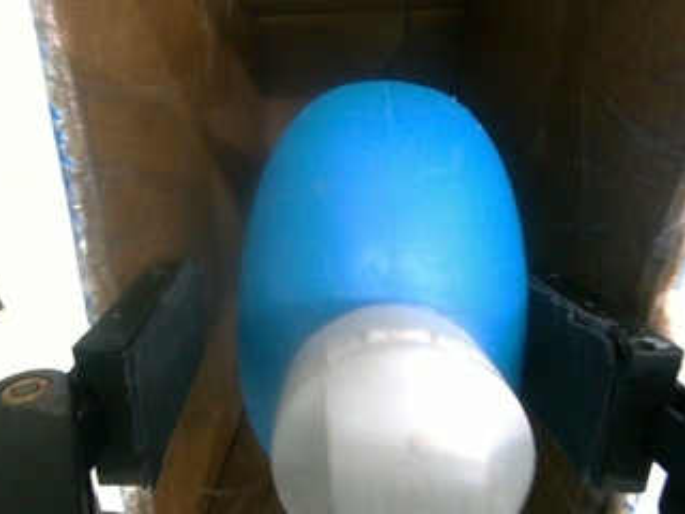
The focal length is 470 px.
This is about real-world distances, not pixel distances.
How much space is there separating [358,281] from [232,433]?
113 millimetres

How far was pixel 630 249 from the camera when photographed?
8.8cm

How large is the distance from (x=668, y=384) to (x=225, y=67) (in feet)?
0.46

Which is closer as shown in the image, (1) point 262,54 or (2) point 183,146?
(2) point 183,146

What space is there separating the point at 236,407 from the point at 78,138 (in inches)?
4.76

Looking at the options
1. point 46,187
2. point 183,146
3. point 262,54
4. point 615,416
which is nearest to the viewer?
point 615,416

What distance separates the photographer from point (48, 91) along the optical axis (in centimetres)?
6.9

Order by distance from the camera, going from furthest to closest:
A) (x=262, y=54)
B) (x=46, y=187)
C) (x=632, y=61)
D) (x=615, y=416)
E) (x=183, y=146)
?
(x=46, y=187)
(x=262, y=54)
(x=183, y=146)
(x=632, y=61)
(x=615, y=416)

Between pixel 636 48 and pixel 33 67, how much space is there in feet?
0.86

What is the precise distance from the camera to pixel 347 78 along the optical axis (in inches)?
8.73

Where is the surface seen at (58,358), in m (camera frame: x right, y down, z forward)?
(-0.183, 0.066, 0.283)

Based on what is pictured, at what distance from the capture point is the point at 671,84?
0.259ft

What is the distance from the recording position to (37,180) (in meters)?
0.25

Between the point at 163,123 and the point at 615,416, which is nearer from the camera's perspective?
the point at 615,416

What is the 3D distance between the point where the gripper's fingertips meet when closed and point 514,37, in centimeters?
9.9

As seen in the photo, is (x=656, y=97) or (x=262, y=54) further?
(x=262, y=54)

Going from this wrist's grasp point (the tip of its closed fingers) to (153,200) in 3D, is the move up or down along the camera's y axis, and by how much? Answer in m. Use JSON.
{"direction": "up", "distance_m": 0.020}

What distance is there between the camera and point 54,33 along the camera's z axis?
0.219 feet

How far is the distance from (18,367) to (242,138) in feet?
0.79

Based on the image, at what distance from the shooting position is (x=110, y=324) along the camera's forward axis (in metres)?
0.07

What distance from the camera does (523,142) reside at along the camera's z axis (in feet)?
0.45

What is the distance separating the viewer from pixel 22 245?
0.26 metres

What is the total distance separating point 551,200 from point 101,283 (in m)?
0.10

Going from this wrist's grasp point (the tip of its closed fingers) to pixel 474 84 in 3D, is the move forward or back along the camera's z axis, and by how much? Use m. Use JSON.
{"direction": "forward", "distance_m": 0.076}

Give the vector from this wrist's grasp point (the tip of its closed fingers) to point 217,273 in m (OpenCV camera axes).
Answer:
(-0.037, -0.003, 0.022)

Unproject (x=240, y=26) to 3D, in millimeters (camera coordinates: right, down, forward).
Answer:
(-38, -85, 169)

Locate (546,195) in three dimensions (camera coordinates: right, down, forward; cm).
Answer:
(5.1, -1.5, 12.2)
